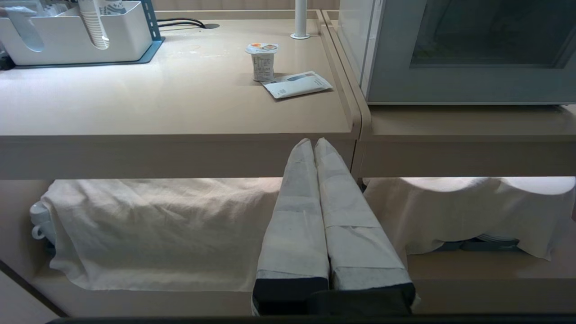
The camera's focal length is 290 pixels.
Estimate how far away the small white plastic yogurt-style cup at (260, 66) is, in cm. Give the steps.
True size ≈ 7.4 cm
Edges: (260, 80), (262, 43)
Size in the image = sqrt((262 - 260)^2 + (80 - 43)^2) = 37 px
Distance from the camera = focal length * true size / size in the image = 290 * 7.4 / 37 = 58.0 cm
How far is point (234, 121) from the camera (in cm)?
49.2
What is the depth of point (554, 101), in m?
0.512
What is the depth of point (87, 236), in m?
0.795
